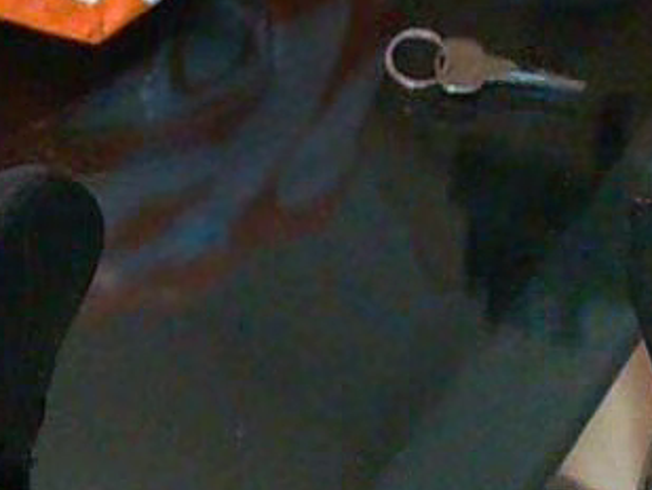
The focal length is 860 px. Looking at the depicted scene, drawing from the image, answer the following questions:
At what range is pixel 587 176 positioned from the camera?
30.6 centimetres

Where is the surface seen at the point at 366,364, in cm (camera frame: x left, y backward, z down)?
(-1.2, -27.7, 3.7)

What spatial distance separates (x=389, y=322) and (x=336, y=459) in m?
0.046

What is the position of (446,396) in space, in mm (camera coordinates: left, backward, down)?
(-36, -272, 45)

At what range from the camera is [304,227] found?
11.72 inches

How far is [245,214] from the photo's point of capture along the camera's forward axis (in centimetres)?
30.0

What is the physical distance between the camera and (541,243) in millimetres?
295

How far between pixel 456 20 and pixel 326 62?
0.056 metres

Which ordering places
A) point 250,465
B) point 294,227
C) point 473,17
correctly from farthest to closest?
1. point 473,17
2. point 294,227
3. point 250,465

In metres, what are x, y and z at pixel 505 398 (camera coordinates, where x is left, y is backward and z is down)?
(-0.054, -0.272, 0.046)

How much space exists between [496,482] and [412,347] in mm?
46

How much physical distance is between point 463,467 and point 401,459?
0.018 m

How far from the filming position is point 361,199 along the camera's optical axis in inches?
11.90

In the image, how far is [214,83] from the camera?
32.3 centimetres

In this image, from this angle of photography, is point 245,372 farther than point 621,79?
No

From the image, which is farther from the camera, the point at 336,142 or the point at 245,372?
the point at 336,142

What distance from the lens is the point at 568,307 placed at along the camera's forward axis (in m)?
0.285

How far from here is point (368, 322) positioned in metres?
0.283

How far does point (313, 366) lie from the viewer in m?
0.276

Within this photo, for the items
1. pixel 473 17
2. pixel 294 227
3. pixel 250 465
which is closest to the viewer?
pixel 250 465

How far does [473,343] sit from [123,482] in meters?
0.115

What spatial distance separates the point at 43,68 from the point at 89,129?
1.41 inches

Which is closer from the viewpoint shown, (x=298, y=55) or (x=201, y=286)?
(x=201, y=286)
